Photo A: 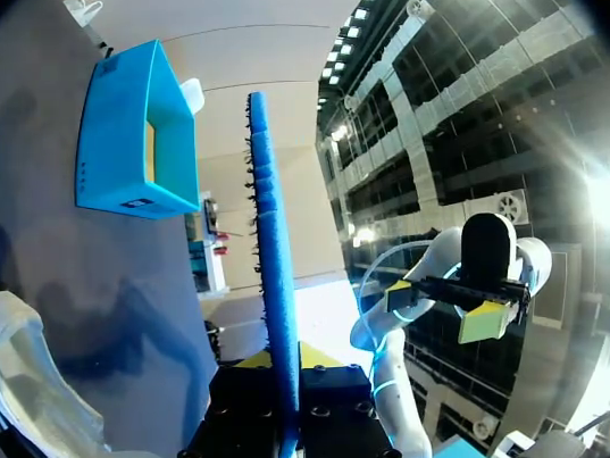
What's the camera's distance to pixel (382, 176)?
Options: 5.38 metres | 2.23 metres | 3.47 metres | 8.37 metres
5.38 metres
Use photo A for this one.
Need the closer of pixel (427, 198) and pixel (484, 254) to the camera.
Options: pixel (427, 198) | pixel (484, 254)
pixel (484, 254)
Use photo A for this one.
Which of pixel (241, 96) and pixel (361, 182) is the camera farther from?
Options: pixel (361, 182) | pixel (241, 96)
pixel (361, 182)
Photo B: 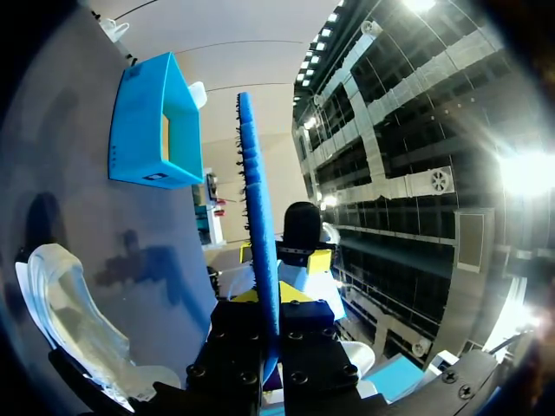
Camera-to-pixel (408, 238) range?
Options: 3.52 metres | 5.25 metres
3.52 metres
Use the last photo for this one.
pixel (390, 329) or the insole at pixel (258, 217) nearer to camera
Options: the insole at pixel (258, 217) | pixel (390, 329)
the insole at pixel (258, 217)
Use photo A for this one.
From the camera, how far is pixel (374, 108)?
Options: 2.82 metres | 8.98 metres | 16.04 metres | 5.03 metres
5.03 metres
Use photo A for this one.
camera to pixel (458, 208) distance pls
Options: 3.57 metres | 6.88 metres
3.57 metres
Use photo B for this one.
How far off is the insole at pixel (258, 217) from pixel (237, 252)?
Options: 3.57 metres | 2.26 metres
2.26 metres
